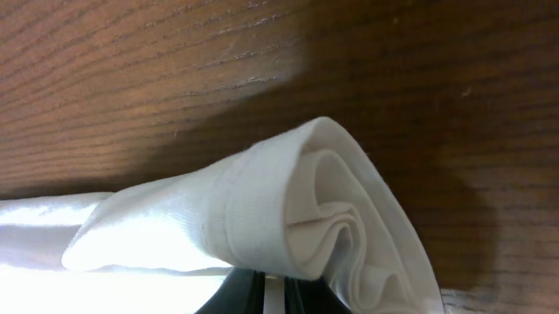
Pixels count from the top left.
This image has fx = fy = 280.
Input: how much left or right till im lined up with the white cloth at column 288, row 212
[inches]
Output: 0.1 right
